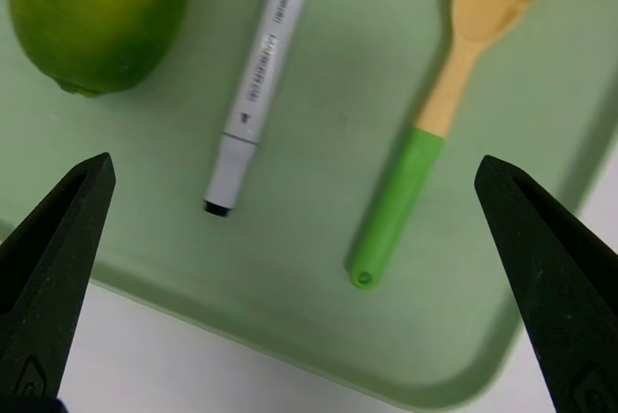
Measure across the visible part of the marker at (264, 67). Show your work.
True size ~ 1.6 cm
Opposite edges: (246, 62), (280, 73)
Apparent size = sqrt((280 - 246)**2 + (73 - 62)**2) = 36 px
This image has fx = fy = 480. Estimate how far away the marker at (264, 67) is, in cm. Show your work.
Depth = focal length * true size / apparent size = 480 * 1.6 / 36 = 21.3 cm
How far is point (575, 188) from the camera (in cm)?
21.1
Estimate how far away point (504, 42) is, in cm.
20.8
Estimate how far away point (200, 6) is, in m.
0.219
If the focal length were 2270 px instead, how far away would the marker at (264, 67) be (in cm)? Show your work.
Depth = focal length * true size / apparent size = 2270 * 1.6 / 36 = 100.9 cm
